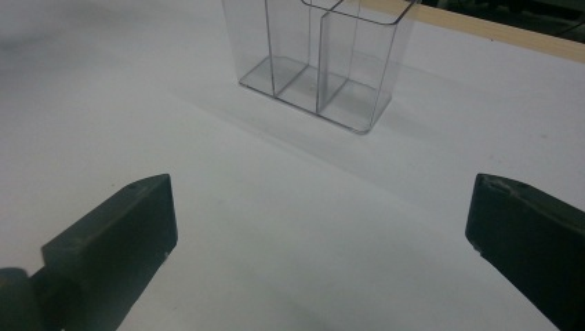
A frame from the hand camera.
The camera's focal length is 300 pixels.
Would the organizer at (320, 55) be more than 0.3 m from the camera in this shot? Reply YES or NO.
NO

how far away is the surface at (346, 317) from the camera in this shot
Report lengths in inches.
It's roughly 5.9 in from the lens.

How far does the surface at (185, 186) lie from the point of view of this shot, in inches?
I'd estimate 7.9 in.

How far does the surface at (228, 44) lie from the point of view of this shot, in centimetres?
31.2 cm or so.

